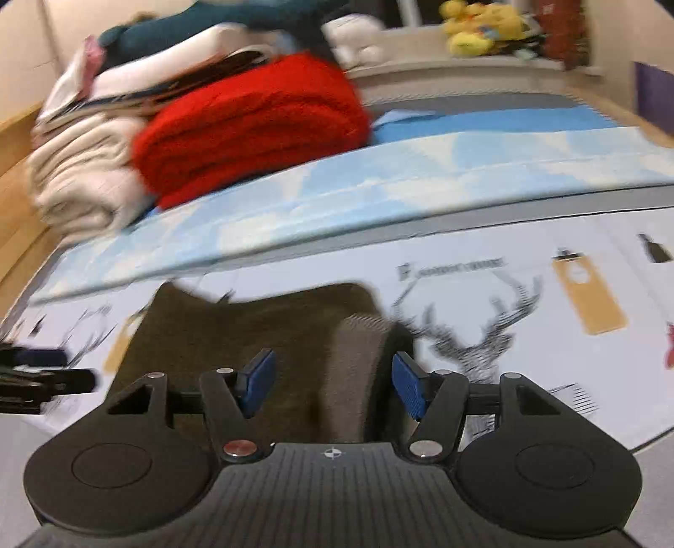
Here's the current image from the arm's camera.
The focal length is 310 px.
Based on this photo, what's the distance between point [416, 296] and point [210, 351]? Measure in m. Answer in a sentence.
In the real scene, point [416, 296] and point [210, 351] are separated by 0.230 m, point to point.

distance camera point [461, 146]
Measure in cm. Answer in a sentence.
The z-distance from the camera to point [461, 146] is 59.7 cm.

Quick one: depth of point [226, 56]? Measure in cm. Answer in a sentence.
The z-distance from the camera to point [226, 56] is 60.0 cm.

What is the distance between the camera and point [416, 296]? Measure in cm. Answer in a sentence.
Point [416, 296] is at a depth of 35.2 cm.

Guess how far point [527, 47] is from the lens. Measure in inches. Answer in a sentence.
Seen from the camera, point [527, 47] lies at a depth of 32.8 in.

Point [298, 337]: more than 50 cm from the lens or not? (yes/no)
no

